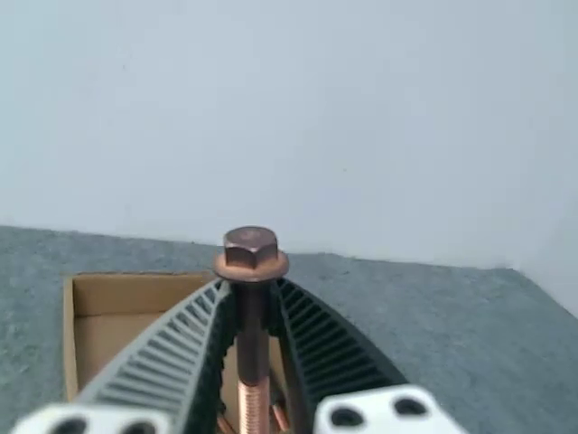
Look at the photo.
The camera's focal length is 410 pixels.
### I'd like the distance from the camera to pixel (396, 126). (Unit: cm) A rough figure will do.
58

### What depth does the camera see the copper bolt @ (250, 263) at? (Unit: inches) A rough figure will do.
4

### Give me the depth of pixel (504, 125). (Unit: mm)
630

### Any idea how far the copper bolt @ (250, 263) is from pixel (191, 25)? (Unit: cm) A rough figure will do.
41

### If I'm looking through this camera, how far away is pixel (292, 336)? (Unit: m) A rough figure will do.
0.10

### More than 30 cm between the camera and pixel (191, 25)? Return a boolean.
True

